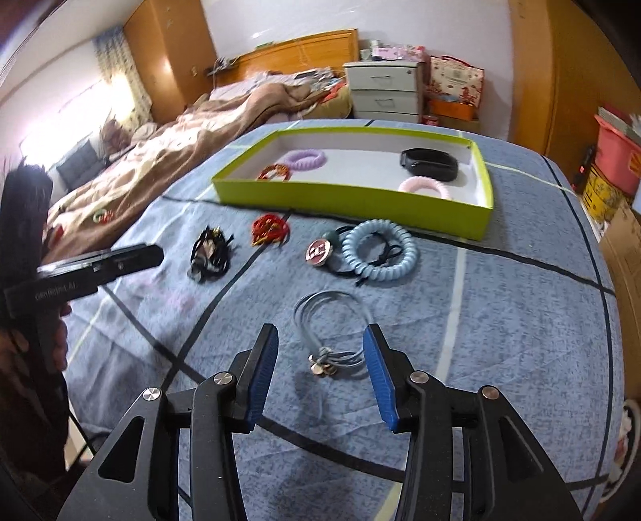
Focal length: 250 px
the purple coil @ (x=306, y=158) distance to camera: 12 inches
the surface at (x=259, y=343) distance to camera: 4 inches
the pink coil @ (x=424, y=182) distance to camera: 8 inches
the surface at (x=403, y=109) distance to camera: 42 inches
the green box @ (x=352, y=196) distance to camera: 7 inches
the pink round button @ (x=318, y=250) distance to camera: 7 inches
